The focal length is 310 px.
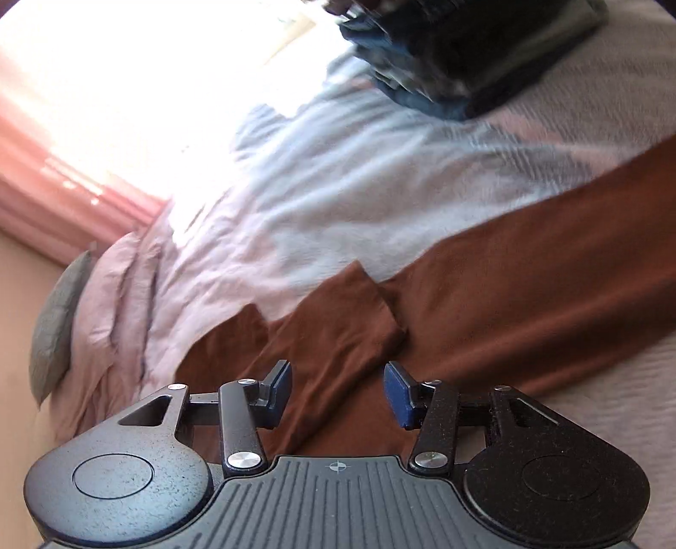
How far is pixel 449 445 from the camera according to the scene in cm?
6.0

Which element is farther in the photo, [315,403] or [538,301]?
[315,403]

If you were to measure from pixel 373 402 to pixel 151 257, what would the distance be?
0.786 metres

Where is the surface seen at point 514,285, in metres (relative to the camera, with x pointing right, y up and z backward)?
(0.088, -0.005, -0.143)

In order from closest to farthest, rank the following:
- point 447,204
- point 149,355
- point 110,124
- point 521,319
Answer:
point 521,319 < point 447,204 < point 149,355 < point 110,124

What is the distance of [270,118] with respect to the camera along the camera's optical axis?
0.595 meters

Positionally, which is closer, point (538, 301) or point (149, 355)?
point (538, 301)

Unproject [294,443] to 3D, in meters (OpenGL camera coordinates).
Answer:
(-0.029, -0.113, -0.191)

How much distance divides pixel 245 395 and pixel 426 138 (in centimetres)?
25.6

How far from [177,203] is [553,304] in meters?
0.947

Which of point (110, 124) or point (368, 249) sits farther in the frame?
point (110, 124)

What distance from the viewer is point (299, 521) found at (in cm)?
4.0

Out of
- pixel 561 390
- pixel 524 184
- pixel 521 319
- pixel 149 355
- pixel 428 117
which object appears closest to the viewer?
pixel 561 390

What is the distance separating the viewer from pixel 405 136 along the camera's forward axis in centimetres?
27.8

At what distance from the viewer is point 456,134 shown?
0.239m

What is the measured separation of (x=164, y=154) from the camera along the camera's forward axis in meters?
1.359

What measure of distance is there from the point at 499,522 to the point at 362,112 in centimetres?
40.6

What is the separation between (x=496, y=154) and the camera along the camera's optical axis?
205 mm

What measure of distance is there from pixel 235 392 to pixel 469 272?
0.136 m

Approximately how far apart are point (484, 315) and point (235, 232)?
0.381 m

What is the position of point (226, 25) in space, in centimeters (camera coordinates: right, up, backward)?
(-64.4, 149.8, -139.0)

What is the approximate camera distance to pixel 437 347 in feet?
0.532

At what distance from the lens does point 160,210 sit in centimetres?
96.2
